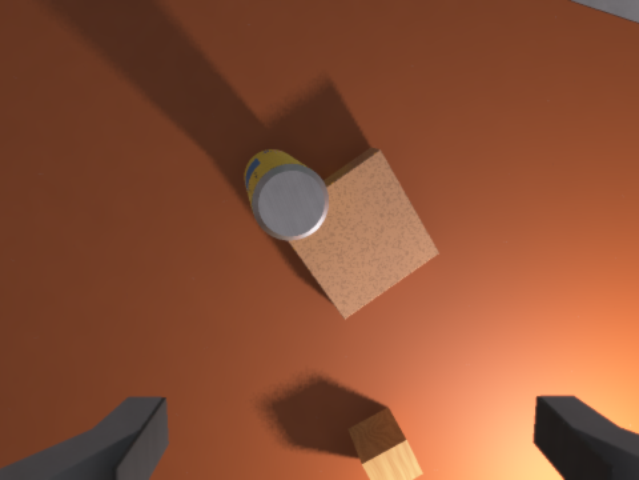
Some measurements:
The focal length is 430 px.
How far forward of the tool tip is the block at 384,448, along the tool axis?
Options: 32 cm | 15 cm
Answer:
32 cm
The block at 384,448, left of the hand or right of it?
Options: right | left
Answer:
right
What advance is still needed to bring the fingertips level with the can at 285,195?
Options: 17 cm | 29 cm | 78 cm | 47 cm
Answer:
17 cm
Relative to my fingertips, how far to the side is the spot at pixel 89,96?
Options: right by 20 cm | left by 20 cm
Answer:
left by 20 cm
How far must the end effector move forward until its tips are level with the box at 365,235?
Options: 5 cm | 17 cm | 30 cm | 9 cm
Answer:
30 cm
